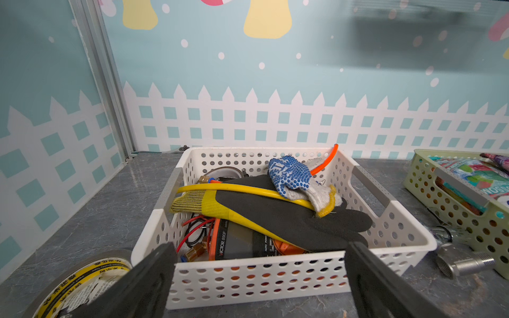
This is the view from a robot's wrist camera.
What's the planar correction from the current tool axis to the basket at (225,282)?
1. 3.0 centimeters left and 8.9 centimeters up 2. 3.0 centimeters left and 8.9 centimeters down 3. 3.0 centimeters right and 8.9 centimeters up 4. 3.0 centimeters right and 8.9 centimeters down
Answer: 2. 3.0 centimeters left and 8.9 centimeters down
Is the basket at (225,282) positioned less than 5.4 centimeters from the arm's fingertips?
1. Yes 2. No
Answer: 2. No
